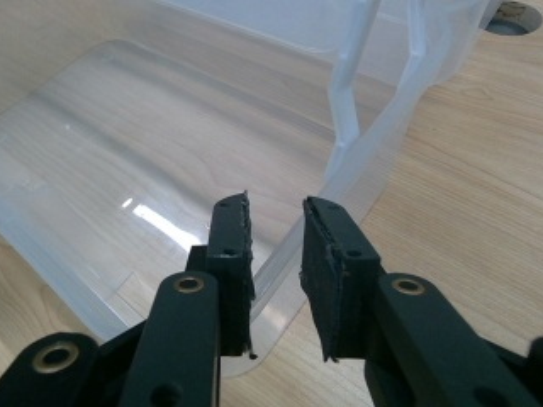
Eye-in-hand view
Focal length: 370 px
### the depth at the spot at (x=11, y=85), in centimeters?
32.6 centimeters.

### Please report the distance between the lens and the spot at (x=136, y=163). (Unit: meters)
0.264 meters or so.

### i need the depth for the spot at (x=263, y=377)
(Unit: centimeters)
It's roughly 18.2 centimeters from the lens.

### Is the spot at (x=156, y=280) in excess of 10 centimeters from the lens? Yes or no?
Yes.

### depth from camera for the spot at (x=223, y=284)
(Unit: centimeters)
About 7.7 centimeters.

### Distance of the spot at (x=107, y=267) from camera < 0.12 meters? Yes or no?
No.

